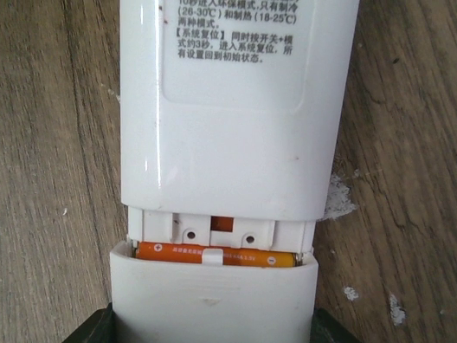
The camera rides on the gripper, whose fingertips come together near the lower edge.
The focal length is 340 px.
Q1. Would you say the orange battery at column 175, row 253 is left or right of the gripper? Format: JSON
A1. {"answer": "left"}

